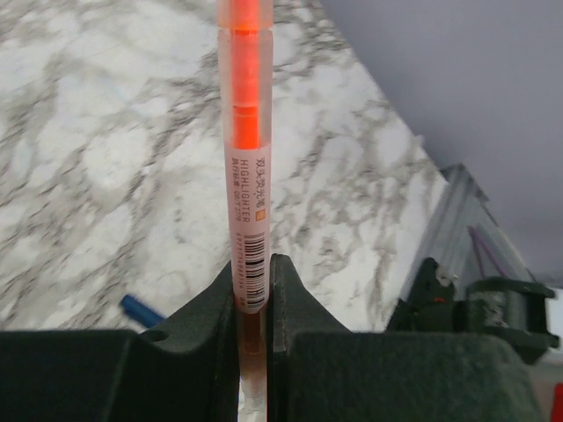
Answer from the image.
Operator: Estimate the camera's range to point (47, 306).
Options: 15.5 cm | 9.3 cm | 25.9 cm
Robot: 25.9 cm
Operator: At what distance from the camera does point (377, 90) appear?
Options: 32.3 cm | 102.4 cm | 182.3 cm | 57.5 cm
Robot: 57.5 cm
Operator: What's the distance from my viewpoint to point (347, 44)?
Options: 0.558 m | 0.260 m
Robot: 0.558 m
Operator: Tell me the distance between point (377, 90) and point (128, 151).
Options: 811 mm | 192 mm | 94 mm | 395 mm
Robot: 395 mm
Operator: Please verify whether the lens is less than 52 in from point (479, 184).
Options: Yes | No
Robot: Yes
